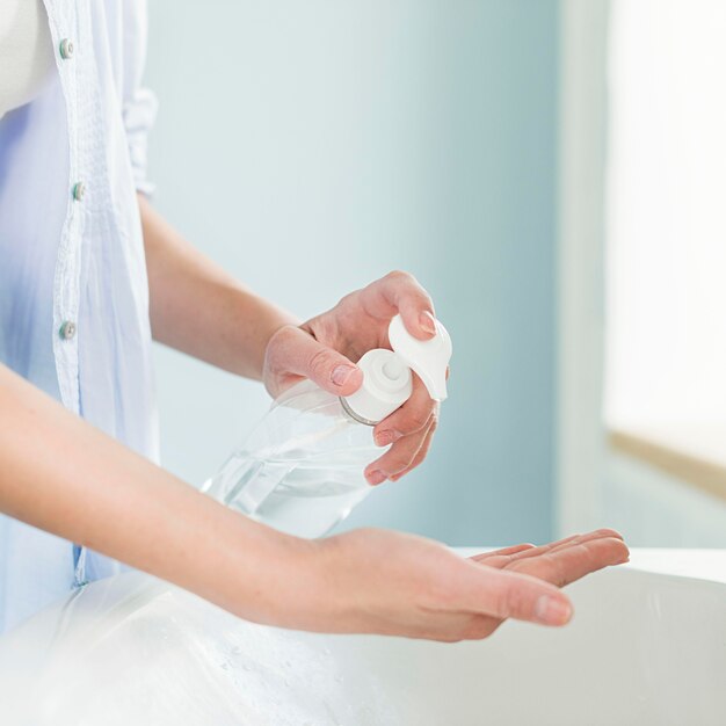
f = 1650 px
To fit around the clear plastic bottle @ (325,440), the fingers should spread 7.3 centimeters.
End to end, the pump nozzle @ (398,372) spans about 6.1 centimeters.
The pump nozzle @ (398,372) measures 3.7 centimeters across.
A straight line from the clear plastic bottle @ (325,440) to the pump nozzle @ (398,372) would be 11.3 centimeters long.
